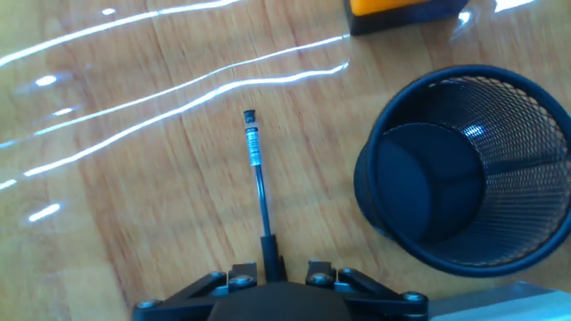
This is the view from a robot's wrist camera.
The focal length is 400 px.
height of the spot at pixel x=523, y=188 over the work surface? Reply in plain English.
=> Measured up from the work surface, the spot at pixel x=523, y=188 is at 0.06 meters.
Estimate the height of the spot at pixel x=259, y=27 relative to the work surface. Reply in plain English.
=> Measured up from the work surface, the spot at pixel x=259, y=27 is at 0.00 meters.
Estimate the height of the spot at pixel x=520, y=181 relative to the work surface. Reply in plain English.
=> Measured up from the work surface, the spot at pixel x=520, y=181 is at 0.06 meters.
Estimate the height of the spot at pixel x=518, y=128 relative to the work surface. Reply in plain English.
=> Measured up from the work surface, the spot at pixel x=518, y=128 is at 0.07 meters.
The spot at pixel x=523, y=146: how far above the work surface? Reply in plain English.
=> Measured up from the work surface, the spot at pixel x=523, y=146 is at 0.07 meters.
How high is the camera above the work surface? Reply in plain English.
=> The camera is 0.27 meters above the work surface.
